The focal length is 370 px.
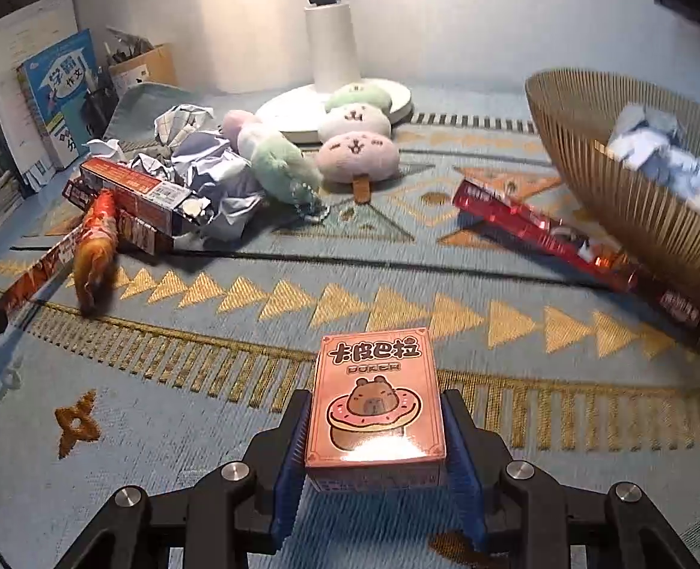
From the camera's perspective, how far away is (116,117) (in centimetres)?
41.1

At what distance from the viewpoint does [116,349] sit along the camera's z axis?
177mm

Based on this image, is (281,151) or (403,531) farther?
(281,151)

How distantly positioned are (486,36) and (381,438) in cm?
42.6

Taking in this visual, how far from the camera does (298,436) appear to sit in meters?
0.094

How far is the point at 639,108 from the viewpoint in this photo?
0.191m

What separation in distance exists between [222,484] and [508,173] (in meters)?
0.255

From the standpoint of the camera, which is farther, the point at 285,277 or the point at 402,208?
the point at 402,208

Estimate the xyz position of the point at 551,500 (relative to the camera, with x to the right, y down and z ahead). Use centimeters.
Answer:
(4.1, 4.4, 5.8)

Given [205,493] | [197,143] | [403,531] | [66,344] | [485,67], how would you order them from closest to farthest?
[205,493]
[403,531]
[66,344]
[197,143]
[485,67]

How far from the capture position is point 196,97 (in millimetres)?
455

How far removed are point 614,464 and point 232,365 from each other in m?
0.168

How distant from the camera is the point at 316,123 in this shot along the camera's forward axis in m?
0.299

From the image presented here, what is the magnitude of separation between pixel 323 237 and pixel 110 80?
496mm

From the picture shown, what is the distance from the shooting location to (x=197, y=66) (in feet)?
1.460

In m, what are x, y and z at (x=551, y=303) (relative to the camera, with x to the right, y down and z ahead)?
(0.097, 0.008, 0.159)

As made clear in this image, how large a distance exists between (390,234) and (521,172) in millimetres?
119

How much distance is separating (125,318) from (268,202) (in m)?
0.115

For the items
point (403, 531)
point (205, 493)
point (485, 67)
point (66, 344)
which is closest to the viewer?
point (205, 493)

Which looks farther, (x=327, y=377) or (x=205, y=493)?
(x=327, y=377)

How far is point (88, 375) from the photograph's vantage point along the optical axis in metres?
0.167

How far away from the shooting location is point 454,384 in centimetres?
14.0

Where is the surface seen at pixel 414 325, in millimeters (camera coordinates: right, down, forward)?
(29, 18, 163)
